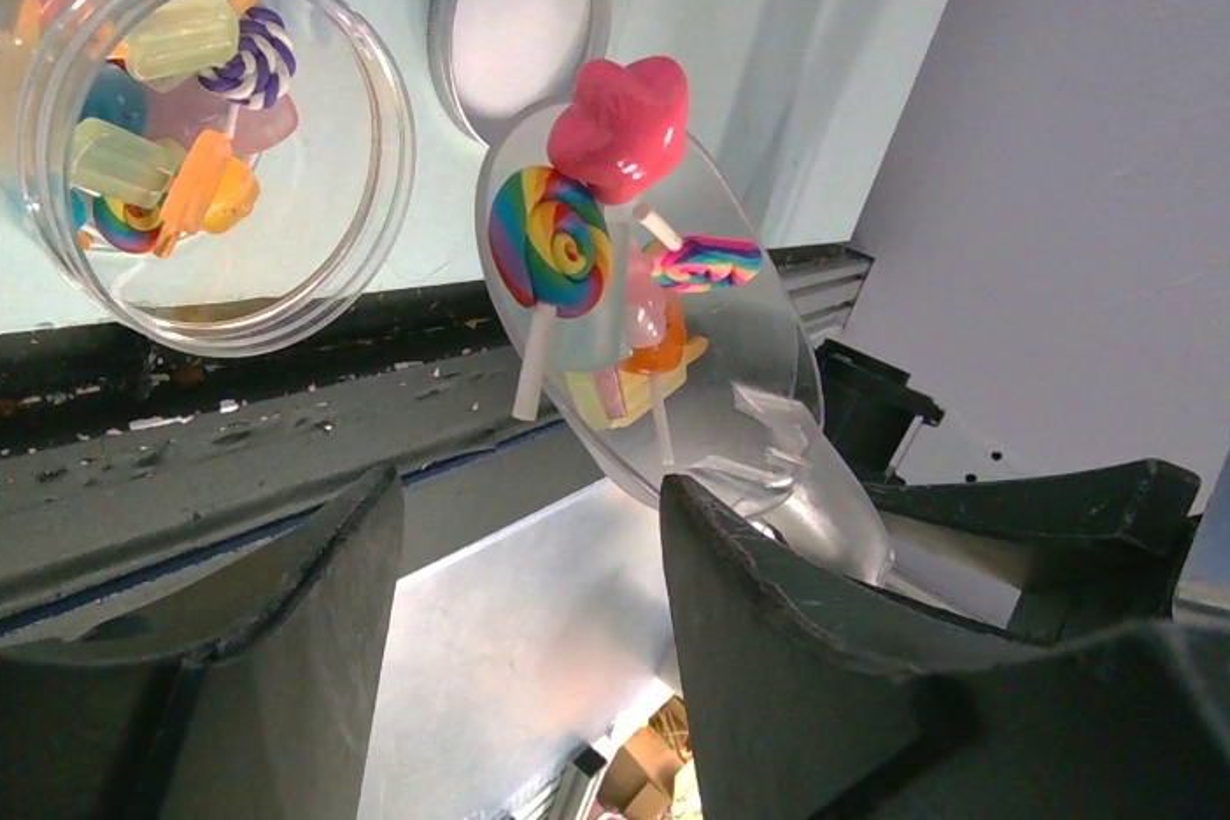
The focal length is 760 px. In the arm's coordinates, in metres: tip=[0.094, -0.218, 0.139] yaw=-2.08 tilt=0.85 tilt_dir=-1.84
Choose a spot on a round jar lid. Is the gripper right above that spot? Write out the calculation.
Round jar lid: pixel (519, 42)
Where the gripper would land: (191, 265)
Gap right in the picture ≈ 0.141 m
Gap up in the picture ≈ 0.033 m
Picture right, in the arm's axes = (cos(yaw), sin(yaw)) = (cos(-2.08), sin(-2.08)) = (-0.487, -0.873)
Picture up, in the arm's axes = (-sin(yaw), cos(yaw)) = (0.873, -0.487)
Move = gap right × picture right + gap up × picture up = 0.141 × (-0.487, -0.873) + 0.033 × (0.873, -0.487) = (-0.040, -0.139) m
New position = tip + move = (0.094, -0.218) + (-0.040, -0.139) = (0.054, -0.357) m
Distance to move = √((-0.040)² + (-0.139)²) = 0.145 m
Lined up (within 0.02 m)? 0.145 ≥ 0.02, so no
